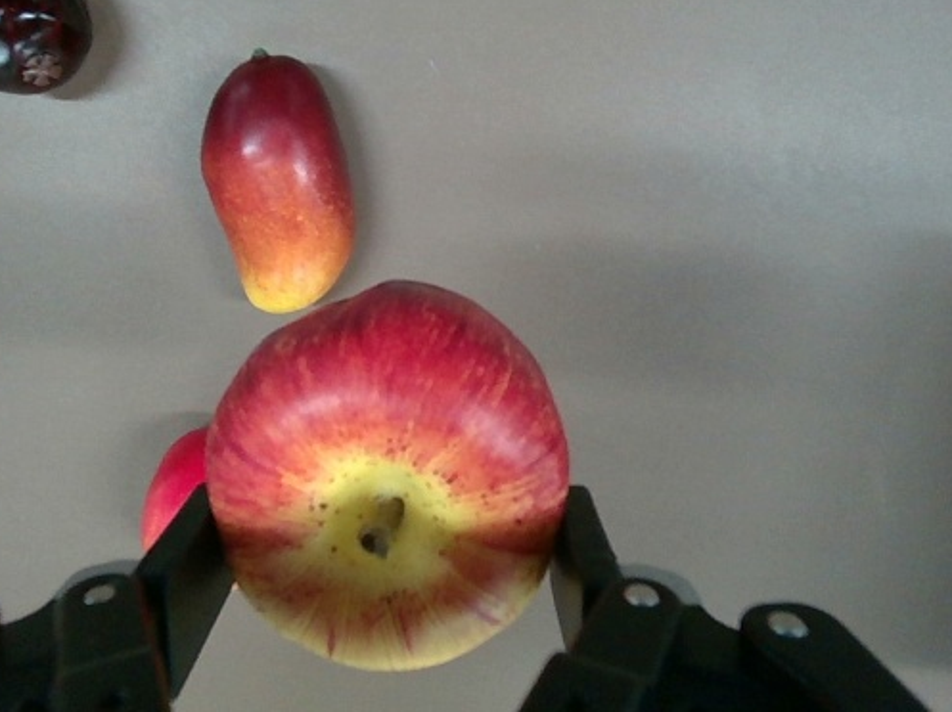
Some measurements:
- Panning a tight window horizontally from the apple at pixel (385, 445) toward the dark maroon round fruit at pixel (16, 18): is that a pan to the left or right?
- left
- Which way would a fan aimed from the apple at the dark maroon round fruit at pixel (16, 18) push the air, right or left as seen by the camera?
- left
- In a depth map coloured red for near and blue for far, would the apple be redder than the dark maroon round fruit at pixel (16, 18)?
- yes
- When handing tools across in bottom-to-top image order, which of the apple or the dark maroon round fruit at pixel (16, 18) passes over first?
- the apple
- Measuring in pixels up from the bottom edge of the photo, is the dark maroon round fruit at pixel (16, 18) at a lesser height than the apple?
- no
